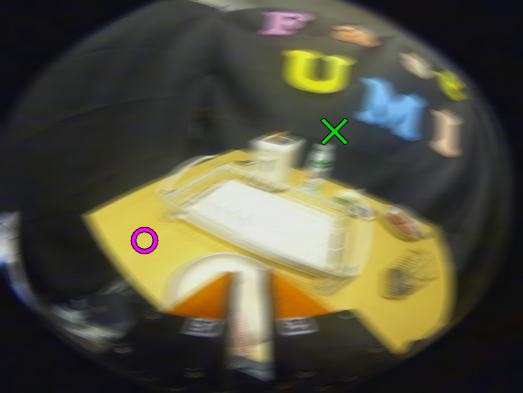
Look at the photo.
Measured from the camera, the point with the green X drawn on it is 797 mm away.
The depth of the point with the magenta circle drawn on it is 309 mm.
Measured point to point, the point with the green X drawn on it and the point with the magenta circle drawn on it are 924 mm apart.
